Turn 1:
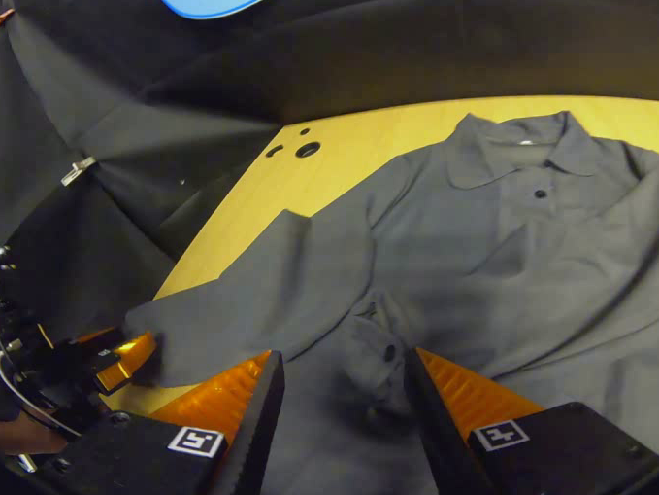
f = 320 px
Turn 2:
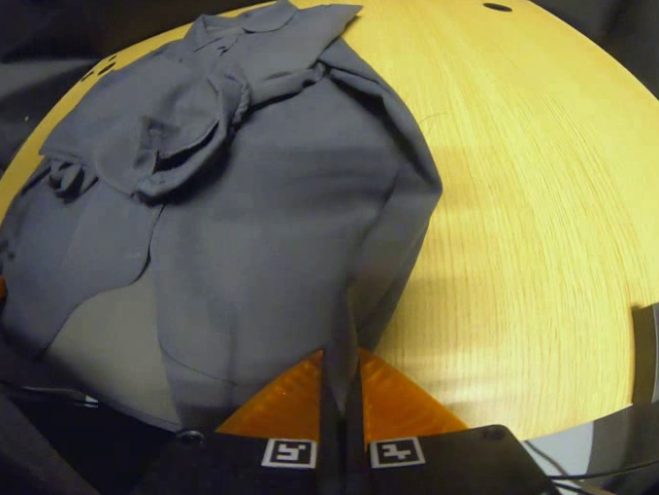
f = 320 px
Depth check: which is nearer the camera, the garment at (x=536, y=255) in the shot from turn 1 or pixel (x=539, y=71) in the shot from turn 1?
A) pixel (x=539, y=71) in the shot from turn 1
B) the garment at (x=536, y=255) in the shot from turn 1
B
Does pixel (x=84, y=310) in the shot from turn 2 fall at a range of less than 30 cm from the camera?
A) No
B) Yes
B
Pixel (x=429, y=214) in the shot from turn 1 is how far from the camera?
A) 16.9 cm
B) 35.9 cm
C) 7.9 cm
B
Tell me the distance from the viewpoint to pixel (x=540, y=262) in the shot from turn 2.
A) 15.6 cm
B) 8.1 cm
A
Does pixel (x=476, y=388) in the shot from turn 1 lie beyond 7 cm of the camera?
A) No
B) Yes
B
